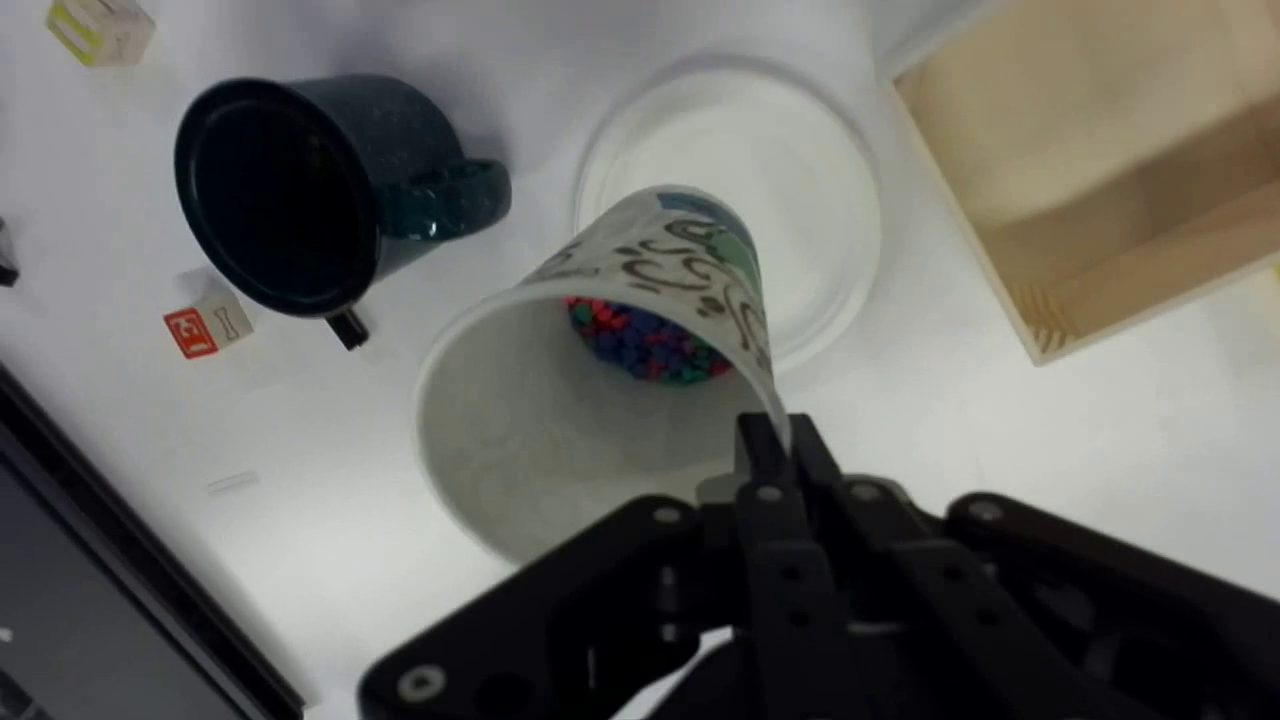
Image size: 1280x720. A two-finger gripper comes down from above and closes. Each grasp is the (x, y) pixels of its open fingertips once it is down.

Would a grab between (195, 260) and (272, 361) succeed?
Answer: Yes

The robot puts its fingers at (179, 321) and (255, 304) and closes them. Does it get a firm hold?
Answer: Yes

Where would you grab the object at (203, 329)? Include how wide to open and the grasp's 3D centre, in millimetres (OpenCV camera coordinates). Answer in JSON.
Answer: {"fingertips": [[202, 282], [235, 353]], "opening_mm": 50, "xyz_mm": [-275, -30, 473]}

